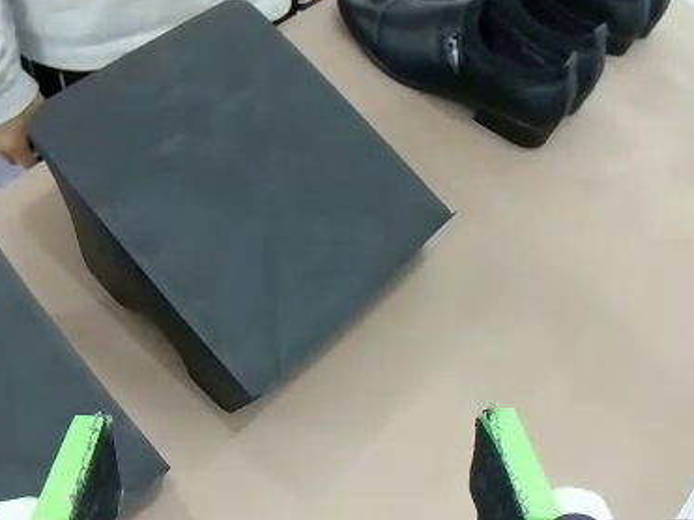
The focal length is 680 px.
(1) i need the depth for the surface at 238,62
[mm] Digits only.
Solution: 496
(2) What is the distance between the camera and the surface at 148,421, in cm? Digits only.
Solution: 45.5
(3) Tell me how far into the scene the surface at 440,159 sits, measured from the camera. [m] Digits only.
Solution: 0.622
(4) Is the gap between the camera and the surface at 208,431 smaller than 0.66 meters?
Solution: Yes
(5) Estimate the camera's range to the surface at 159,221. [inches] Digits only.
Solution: 17.1
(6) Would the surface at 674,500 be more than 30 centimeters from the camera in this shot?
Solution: Yes
